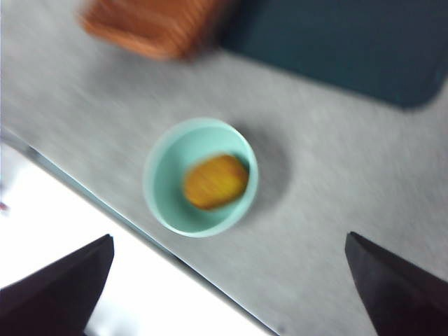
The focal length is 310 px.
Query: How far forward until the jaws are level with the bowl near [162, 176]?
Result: 0.213m.
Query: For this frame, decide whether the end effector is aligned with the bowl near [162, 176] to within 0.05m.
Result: No.
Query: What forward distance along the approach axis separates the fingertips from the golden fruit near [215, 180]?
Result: 0.186m.
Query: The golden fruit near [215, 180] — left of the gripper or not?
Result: Yes.
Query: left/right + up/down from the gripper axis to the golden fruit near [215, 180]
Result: 0.014m left; 0.055m down.
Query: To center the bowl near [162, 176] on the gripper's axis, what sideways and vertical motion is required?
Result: 0.073m left; 0.061m down.
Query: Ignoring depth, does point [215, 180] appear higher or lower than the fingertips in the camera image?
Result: Higher.
